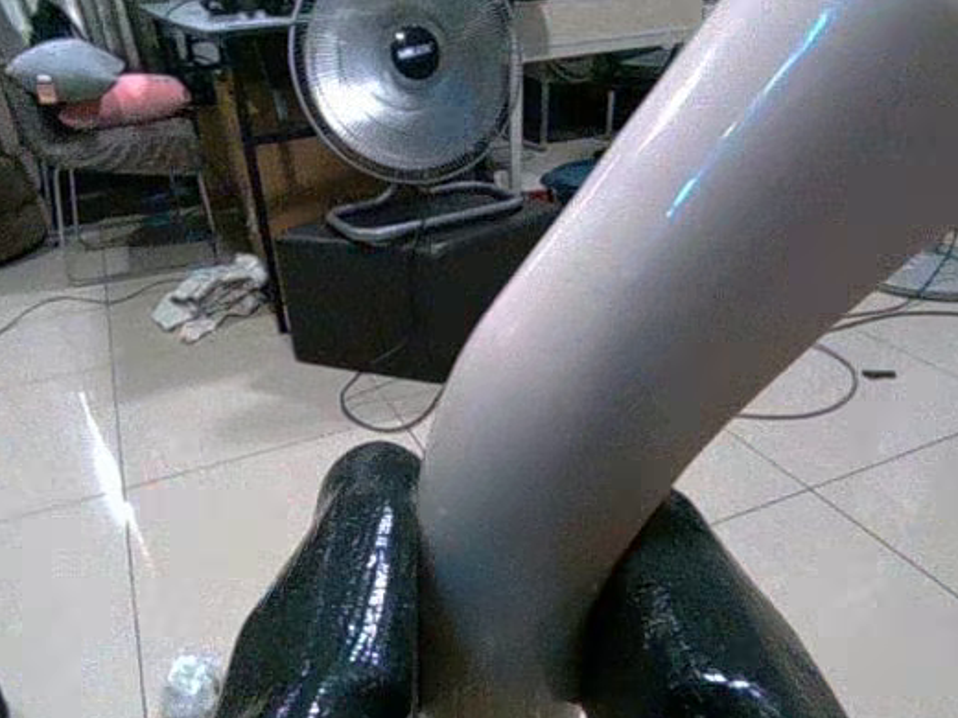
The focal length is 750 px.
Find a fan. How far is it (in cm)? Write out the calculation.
Location: (404, 72)
Opposite edges: (308, 117), (509, 111)
Apparent size = √((509 − 308)² + (117 − 111)²) = 201 px
Real size ≈ 38.0 cm
Depth = focal length × real size / apparent size = 750 × 38.0 / 201 = 141.8 cm
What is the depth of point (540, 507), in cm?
6.4
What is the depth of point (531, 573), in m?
0.067
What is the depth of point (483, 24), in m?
1.369
